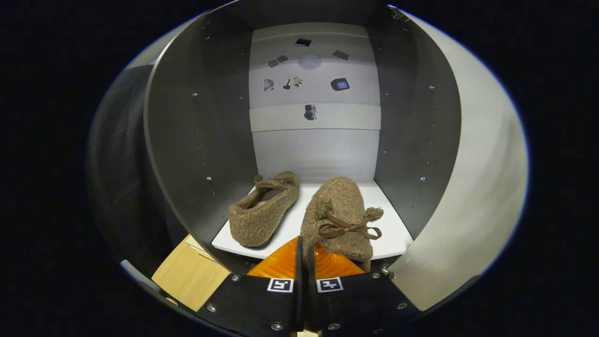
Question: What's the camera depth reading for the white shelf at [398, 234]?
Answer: 20.4 cm from the camera.

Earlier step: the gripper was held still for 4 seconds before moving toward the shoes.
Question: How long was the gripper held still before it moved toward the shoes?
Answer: 4 seconds

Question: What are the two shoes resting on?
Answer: The two shoes are resting on a flat white surface.

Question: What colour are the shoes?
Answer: The shoes are brown.

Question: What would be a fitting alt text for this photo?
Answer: A fisheye view from a gripper reaching toward a pair of fuzzy shoes in a grey-walled compartment.

